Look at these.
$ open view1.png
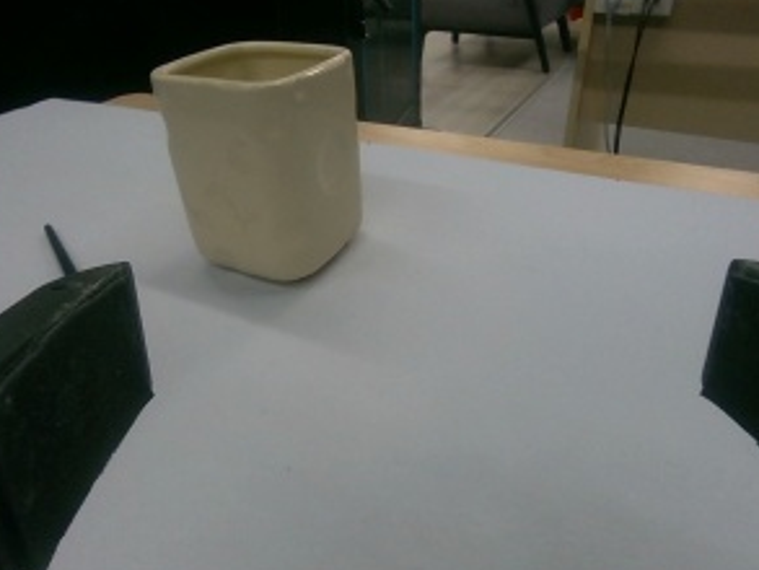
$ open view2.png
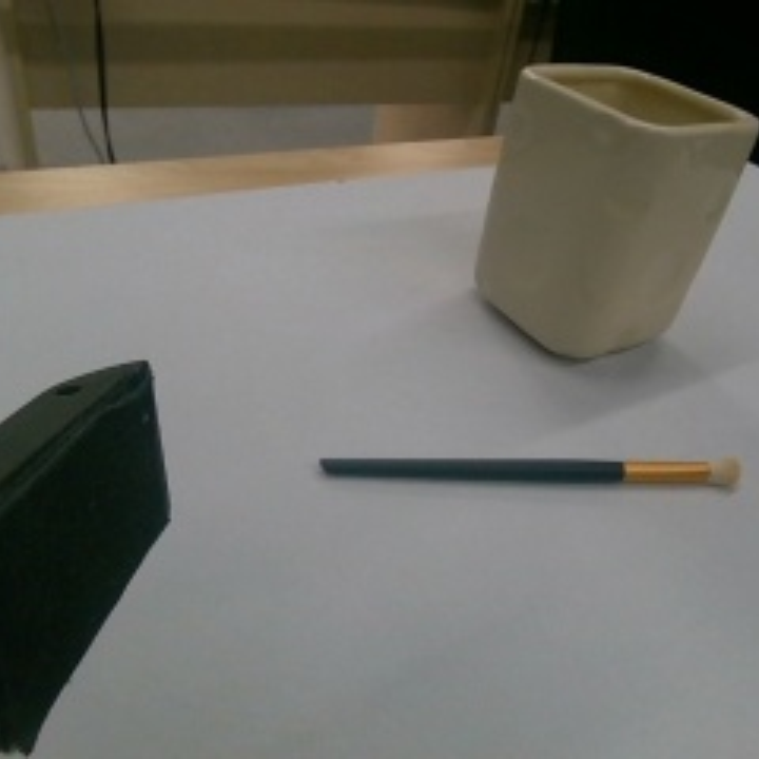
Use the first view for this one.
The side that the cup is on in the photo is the left.
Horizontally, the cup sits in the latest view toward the right.
